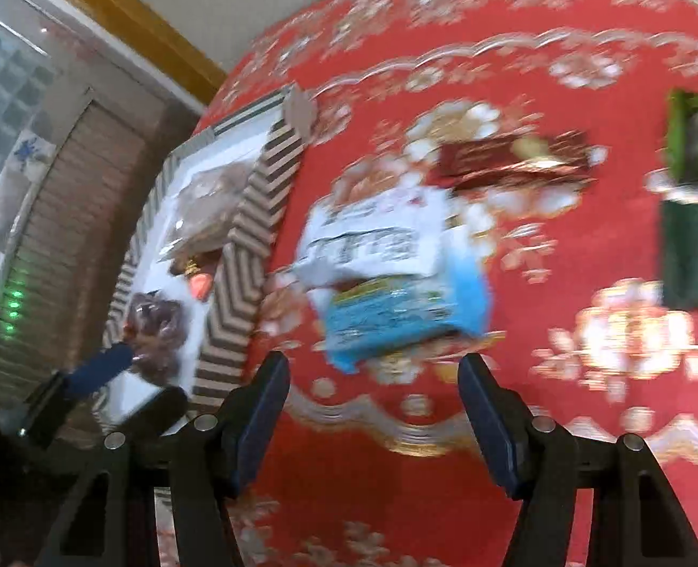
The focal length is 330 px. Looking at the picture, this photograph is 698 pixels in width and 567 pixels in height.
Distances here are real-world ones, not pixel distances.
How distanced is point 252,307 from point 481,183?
154 mm

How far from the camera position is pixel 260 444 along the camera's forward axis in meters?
0.082

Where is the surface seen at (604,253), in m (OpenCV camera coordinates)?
(0.110, -0.013, 0.112)

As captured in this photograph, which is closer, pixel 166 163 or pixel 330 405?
pixel 330 405

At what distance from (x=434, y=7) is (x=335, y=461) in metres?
0.387

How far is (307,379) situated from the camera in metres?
0.175

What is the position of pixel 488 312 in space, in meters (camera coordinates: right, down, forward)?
(0.061, 0.013, 0.135)

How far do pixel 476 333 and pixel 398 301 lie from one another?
3.4 cm

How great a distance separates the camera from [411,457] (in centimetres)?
13.1

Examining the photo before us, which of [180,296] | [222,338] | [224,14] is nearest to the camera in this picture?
[222,338]

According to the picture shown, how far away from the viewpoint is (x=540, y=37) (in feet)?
0.530

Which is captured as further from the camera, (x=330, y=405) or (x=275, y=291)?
(x=275, y=291)

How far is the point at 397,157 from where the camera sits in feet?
0.629

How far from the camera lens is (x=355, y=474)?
0.465 ft

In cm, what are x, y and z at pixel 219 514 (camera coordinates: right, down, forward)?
(-2.6, 4.5, 4.9)

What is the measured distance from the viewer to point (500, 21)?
0.612 ft

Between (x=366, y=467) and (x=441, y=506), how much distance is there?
0.041 metres

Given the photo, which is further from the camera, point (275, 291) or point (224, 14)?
point (224, 14)

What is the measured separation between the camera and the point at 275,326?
20.0 cm

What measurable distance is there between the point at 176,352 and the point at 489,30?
365mm

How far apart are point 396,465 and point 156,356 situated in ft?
0.642

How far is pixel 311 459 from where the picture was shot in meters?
0.157

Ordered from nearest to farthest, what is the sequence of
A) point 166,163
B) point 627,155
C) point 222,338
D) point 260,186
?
1. point 627,155
2. point 222,338
3. point 260,186
4. point 166,163
